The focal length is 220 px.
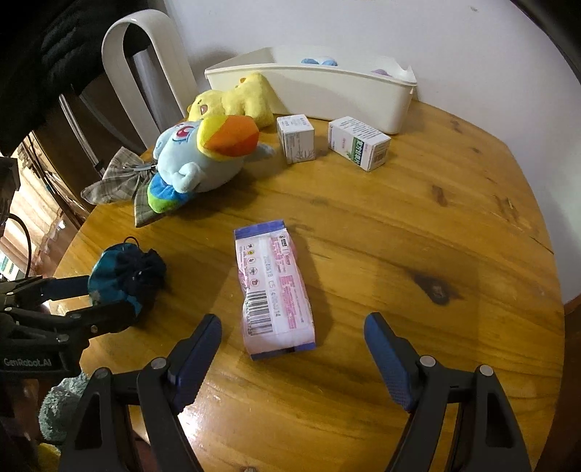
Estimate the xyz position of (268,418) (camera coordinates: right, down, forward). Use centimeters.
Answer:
(-1.5, 10.6, 10.9)

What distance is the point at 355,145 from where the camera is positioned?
195 millimetres

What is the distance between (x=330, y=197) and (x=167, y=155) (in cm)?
14.7

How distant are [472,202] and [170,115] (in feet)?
2.93

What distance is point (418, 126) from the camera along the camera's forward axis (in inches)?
10.41

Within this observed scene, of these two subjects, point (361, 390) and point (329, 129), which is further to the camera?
point (329, 129)

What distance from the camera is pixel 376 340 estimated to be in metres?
0.09

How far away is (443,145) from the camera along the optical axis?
0.781ft

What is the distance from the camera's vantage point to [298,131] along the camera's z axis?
0.610 ft

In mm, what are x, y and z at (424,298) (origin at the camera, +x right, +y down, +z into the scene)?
(97, 38, 140)

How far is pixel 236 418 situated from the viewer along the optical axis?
10.8cm

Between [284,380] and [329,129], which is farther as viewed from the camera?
[329,129]

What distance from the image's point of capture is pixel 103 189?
18.8cm

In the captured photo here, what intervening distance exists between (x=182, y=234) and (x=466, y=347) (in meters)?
0.25

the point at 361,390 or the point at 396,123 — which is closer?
the point at 361,390

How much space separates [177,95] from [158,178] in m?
0.33

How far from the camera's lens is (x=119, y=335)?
0.14 metres

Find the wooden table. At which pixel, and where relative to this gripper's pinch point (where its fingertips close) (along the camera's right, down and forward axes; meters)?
(363,233), offset (0.057, -0.048, 0.044)
